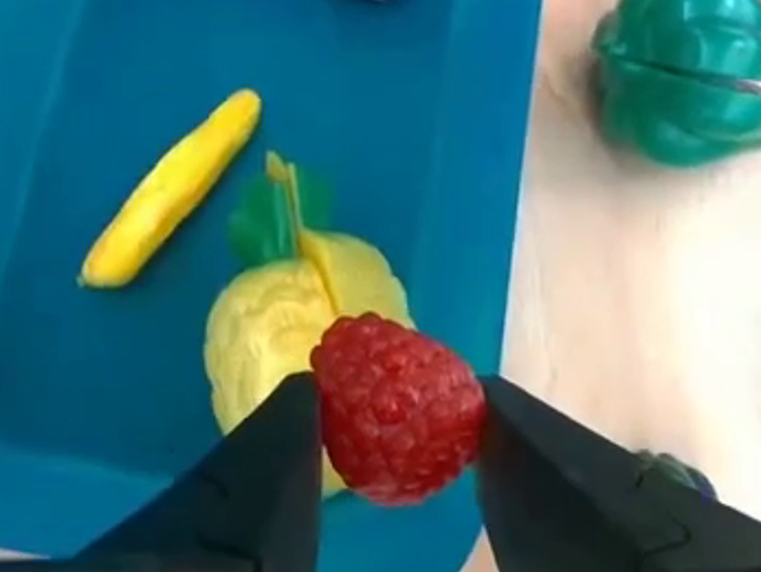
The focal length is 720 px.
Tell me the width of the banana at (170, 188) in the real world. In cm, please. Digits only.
1.4
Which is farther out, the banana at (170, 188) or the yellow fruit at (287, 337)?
banana
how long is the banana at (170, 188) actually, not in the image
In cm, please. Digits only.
6.7
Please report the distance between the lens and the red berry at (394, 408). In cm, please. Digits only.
9.6
